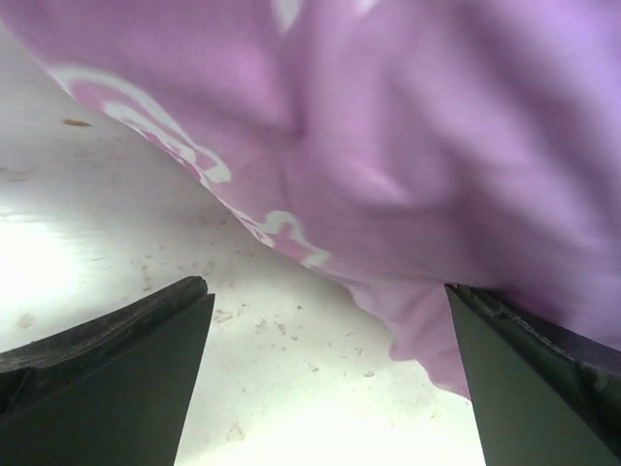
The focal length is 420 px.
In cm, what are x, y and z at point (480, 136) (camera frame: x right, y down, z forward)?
(3.9, -2.2, 9.3)

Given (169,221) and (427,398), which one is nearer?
(169,221)

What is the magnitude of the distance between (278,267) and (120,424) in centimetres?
22.3

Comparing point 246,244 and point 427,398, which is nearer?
point 246,244

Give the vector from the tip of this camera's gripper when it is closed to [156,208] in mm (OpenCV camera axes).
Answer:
(-103, -34, 122)

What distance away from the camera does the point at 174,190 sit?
279mm

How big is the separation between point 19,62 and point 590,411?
29.5 cm

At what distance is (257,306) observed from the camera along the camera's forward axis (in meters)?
0.30

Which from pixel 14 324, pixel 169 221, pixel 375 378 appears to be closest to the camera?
pixel 14 324

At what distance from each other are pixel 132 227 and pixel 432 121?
0.22 meters

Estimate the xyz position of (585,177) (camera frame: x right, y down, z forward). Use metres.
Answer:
(0.062, -0.013, 0.090)

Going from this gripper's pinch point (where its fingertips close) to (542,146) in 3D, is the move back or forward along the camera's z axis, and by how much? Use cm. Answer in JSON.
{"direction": "back", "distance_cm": 6.0}

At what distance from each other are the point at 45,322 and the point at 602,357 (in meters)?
0.26

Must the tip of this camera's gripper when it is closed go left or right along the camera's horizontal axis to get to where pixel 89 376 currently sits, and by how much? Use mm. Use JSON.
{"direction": "left", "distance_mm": 50}

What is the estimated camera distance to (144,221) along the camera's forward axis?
0.27m

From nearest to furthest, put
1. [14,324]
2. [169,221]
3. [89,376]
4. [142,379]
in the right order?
[89,376]
[142,379]
[14,324]
[169,221]

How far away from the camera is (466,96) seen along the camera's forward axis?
3.58 inches

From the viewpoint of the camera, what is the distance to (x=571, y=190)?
0.09 meters

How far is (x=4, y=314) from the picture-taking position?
22.6cm

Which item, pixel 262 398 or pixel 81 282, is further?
pixel 262 398

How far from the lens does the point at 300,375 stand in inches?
12.60

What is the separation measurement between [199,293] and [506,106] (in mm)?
106

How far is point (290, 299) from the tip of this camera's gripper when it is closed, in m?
0.18

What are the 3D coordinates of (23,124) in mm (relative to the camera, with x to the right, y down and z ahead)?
(-154, -58, 239)

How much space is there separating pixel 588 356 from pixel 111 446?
0.10 meters

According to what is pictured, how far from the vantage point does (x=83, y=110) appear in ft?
0.84

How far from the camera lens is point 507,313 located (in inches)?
3.97
